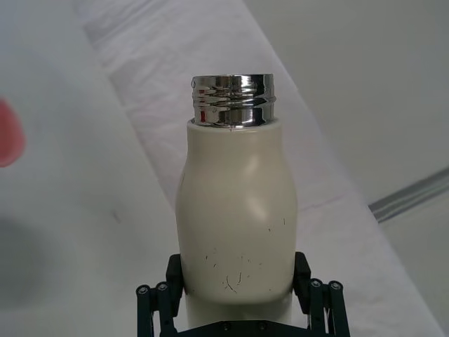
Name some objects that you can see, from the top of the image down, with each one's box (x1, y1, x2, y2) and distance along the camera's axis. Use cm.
white cloth: [75, 0, 442, 336]; 59.2 cm
red object: [0, 99, 25, 167]; 17.7 cm

